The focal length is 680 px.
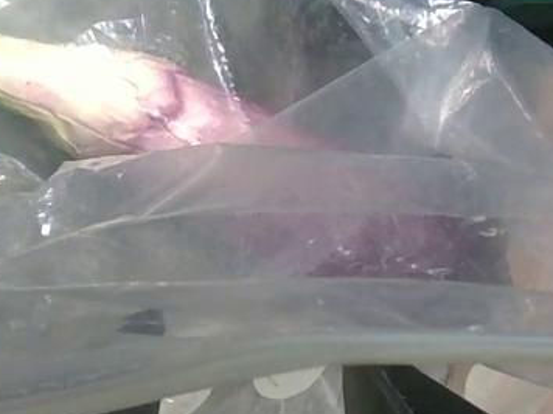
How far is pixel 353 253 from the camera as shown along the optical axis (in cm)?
12.9

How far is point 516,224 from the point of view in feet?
0.43

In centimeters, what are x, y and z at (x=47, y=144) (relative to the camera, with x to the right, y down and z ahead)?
(-4.9, -1.3, 14.6)

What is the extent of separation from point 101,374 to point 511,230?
8.0cm

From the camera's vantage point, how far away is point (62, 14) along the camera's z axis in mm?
150

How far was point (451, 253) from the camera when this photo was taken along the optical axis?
0.423 feet

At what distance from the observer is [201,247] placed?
0.13m

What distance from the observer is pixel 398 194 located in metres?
0.13

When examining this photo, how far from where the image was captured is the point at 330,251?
5.07 inches

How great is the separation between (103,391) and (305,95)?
3.00 inches

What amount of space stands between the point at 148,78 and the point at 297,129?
0.03 meters

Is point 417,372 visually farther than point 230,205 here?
No

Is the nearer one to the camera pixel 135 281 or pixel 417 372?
pixel 417 372

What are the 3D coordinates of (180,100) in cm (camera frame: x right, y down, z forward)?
(-2.0, -2.2, 14.1)

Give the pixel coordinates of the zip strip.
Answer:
[536,351]

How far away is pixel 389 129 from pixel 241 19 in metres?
0.04

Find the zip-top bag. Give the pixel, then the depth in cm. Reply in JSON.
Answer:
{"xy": [474, 234], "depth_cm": 12.9}

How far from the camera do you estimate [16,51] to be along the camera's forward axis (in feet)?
0.46

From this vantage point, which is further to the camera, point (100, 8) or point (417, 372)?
point (100, 8)
